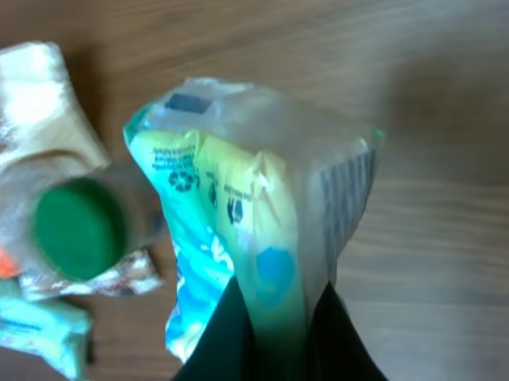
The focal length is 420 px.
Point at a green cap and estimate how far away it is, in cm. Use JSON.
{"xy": [80, 226], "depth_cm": 25.8}
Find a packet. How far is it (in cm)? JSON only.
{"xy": [42, 328], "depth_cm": 40.3}
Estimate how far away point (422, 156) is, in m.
0.258
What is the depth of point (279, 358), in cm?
7.3
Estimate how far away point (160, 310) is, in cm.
36.7
